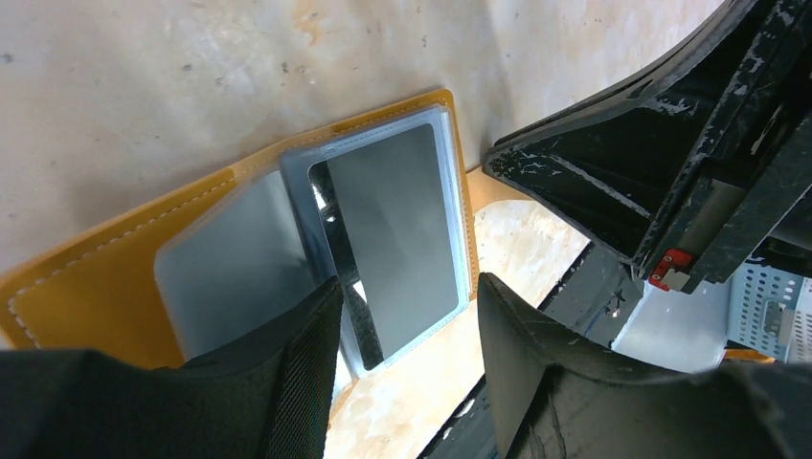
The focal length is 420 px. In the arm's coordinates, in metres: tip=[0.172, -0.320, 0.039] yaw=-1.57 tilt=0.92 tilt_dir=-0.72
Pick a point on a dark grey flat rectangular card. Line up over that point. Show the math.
Dark grey flat rectangular card: pixel (393, 221)
Where the gripper would land: (386, 272)
Gap right in the image ≈ 0.003 m
Gap up in the image ≈ 0.020 m
Image right, in the arm's axes = (cos(yaw), sin(yaw)) = (cos(-1.57), sin(-1.57)) = (0.001, -1.000)
Image up, in the arm's axes = (-sin(yaw), cos(yaw)) = (1.000, 0.001)
Move = gap right * image right + gap up * image up = 0.003 * (0.001, -1.000) + 0.020 * (1.000, 0.001) = (0.020, -0.003) m
Goal = tip + move = (0.172, -0.320) + (0.020, -0.003) = (0.192, -0.323) m
Length of the move = sqrt(0.020^2 + (-0.003)^2) = 0.02022 m
Lined up already (within 0.02 m)? 0.02022 >= 0.02, so no
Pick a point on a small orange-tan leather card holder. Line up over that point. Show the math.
Small orange-tan leather card holder: pixel (86, 287)
Where the gripper would land: (386, 272)
Gap right in the image ≈ -0.090 m
Gap up in the image ≈ 0.013 m (measured parallel to the ground, though from here the point appears below the landing spot)
Image right, in the arm's axes = (cos(yaw), sin(yaw)) = (cos(-1.57), sin(-1.57)) = (0.001, -1.000)
Image up, in the arm's axes = (-sin(yaw), cos(yaw)) = (1.000, 0.001)
Move = gap right * image right + gap up * image up = -0.090 * (0.001, -1.000) + 0.013 * (1.000, 0.001) = (0.013, 0.090) m
Goal = tip + move = (0.172, -0.320) + (0.013, 0.090) = (0.185, -0.230) m
Length of the move = sqrt(0.013^2 + 0.090^2) = 0.091 m
Lined up already (within 0.02 m)? 0.091 >= 0.02, so no
